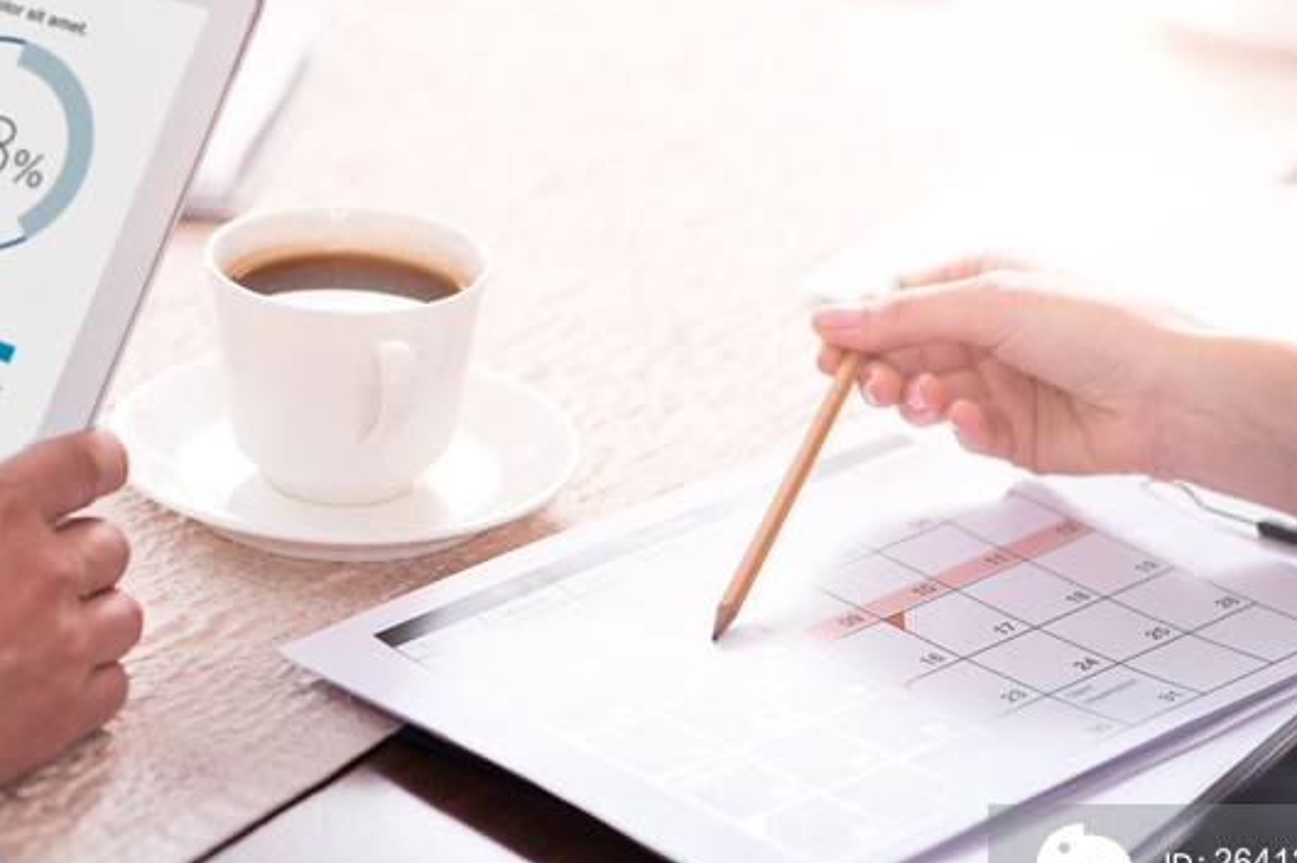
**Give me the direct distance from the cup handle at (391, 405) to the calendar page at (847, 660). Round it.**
Taking depth into account, the cup handle at (391, 405) and the calendar page at (847, 660) are 0.16 m apart.

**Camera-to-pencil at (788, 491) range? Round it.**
The depth of the pencil at (788, 491) is 0.83 m.

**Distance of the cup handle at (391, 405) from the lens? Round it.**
The picture puts the cup handle at (391, 405) at a depth of 0.83 m.

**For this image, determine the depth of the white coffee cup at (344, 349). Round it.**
Relative to the camera, the white coffee cup at (344, 349) sits at a depth of 0.82 m.

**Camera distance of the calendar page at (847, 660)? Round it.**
Along the camera's viewing axis, the calendar page at (847, 660) is 0.79 m out.

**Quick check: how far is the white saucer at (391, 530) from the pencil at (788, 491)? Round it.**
The actual distance between the white saucer at (391, 530) and the pencil at (788, 491) is close to 0.12 m.

